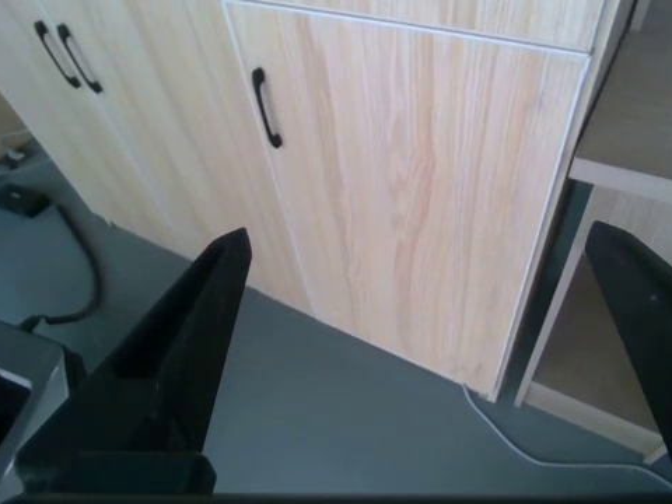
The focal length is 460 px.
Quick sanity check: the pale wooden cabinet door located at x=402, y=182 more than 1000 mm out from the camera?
no
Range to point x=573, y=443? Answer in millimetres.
873 mm
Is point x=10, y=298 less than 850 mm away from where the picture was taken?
no
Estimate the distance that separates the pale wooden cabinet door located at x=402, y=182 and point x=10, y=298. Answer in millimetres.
1160 mm
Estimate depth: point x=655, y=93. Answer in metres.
0.514 m
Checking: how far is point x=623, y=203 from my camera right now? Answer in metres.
0.479 m
